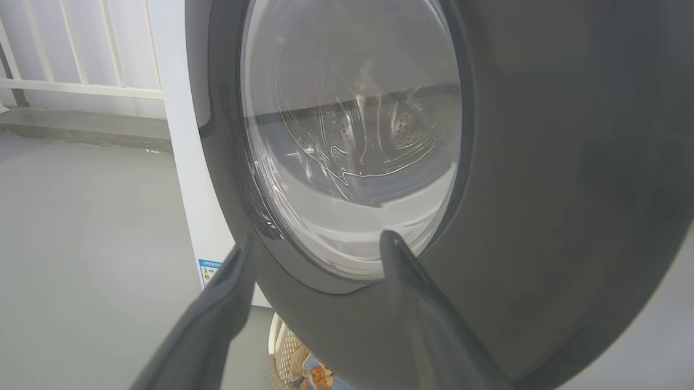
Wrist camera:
Question: I'm checking: point column 37, row 182 further than 2000 mm from the camera?
Answer: No

Question: distance camera point column 77, row 322
Tell me briefly.
Answer: Its depth is about 557 mm.

Question: Which is closest to the camera between point column 633, row 382 and point column 71, row 110? Tell me briefly.
Answer: The nearer one is point column 633, row 382.

Question: When you look at this picture and think about how far things are from the camera, which would you say is nearer, point column 17, row 103 or point column 75, row 364? Tell me briefly.
Answer: The nearer one is point column 75, row 364.

Question: Could you work out the distance between point column 71, row 110 and point column 59, row 143? Tell me briefly.
Answer: Somewhere around 195 mm.

Question: Estimate depth: point column 59, row 143. Tell me briefly.
Answer: Approximately 1324 mm.

